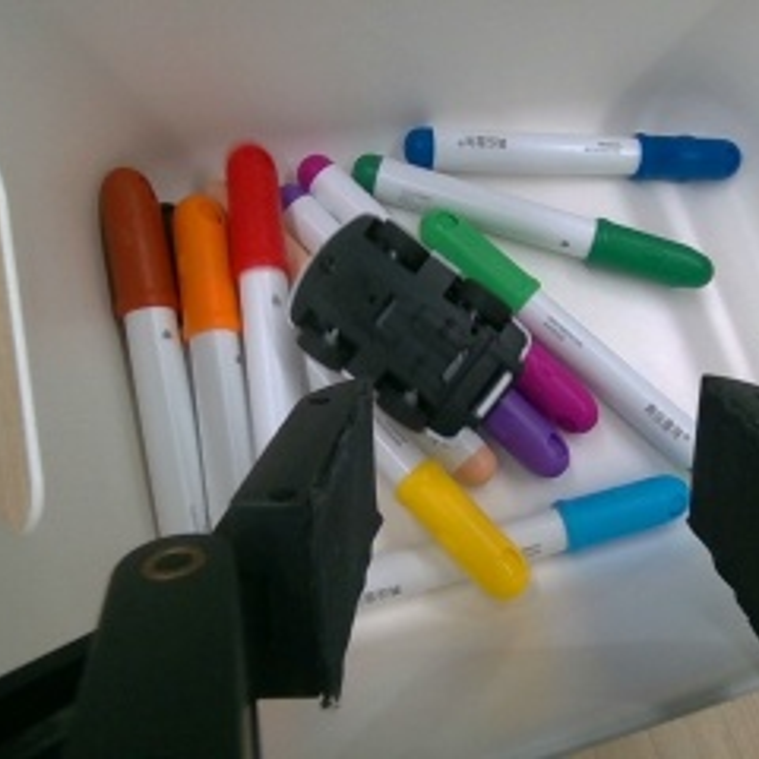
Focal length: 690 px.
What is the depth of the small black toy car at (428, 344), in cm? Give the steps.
Actual size ~ 6.7 cm
Edges: (315, 261), (498, 396)
Size in the image = sqrt((498 - 315)**2 + (396 - 261)**2) = 227 px
Depth = focal length * actual size / size in the image = 690 * 6.7 / 227 = 20.4 cm
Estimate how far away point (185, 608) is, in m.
0.061
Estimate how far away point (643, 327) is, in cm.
26.0
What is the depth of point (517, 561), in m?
0.213
